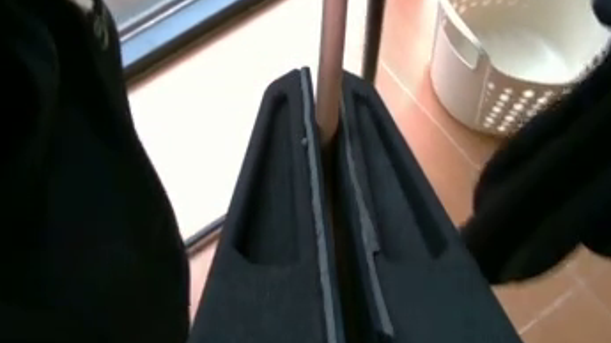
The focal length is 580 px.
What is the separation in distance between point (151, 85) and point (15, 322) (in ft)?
3.41

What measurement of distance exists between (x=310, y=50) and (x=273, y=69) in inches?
4.00

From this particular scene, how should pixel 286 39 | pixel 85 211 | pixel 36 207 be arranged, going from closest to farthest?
pixel 36 207
pixel 85 211
pixel 286 39

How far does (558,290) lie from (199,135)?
79.3cm

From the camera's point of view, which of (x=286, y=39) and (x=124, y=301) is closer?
(x=124, y=301)

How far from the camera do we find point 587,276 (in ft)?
3.89

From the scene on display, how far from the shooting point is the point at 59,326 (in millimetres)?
347

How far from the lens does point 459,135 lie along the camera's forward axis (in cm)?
128.6

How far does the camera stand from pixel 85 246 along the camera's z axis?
1.269ft

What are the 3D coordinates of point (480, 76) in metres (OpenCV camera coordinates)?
(0.312, -0.172, 1.045)

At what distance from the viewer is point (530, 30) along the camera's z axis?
133.0 centimetres

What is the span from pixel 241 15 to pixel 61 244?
1094 millimetres

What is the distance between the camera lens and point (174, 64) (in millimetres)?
1315

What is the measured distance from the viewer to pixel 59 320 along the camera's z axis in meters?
0.35

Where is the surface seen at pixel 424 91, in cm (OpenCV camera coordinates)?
(26.6, -18.6, 132.0)

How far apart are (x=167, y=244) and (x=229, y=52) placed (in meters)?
0.86

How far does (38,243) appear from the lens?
32.9 cm

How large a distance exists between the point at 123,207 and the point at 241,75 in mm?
880

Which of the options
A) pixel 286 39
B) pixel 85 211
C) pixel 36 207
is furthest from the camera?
pixel 286 39

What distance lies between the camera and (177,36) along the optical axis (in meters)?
1.28

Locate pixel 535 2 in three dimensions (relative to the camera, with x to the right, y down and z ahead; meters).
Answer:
(0.511, -0.379, 1.284)
